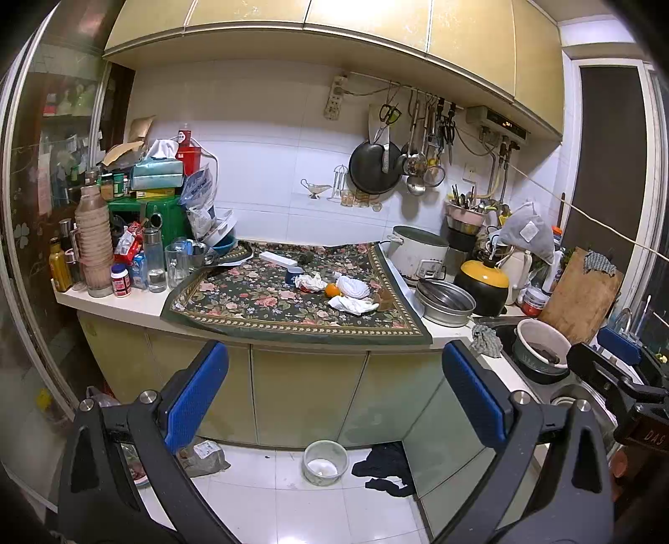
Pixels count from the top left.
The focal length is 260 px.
Operator: Along the viewing direction, how far away is pixel (x=321, y=91)?
Robot: roughly 846 mm
Operator: please estimate depth for the rice cooker at (x=420, y=252)
Robot: roughly 916 mm
Operator: Say the depth of the bowl at (x=325, y=463).
Robot: roughly 902 mm
Operator: please estimate depth for the counter at (x=125, y=303)
Robot: roughly 550 mm
Operator: What's the camera depth reading for the cloth at (x=267, y=306)?
Robot: roughly 705 mm
Operator: how far away is the orange at (x=332, y=288) from the camera in this shot
Robot: roughly 794 mm
Operator: please estimate depth for pixel (x=292, y=440)
Robot: roughly 889 mm
Operator: depth of pixel (x=502, y=369)
Robot: roughly 568 mm
